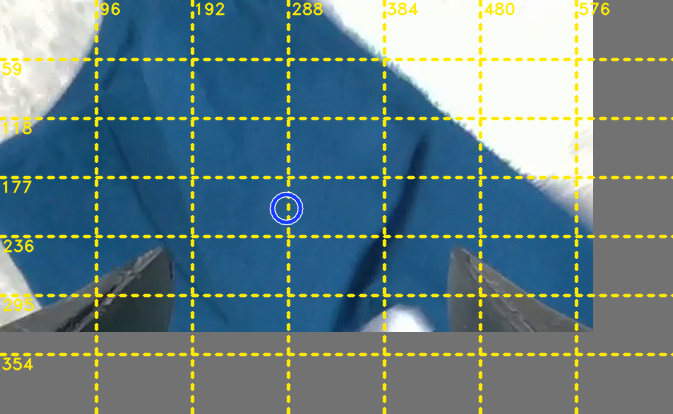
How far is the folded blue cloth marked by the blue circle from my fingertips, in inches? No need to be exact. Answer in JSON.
{"estimate_in": 6}
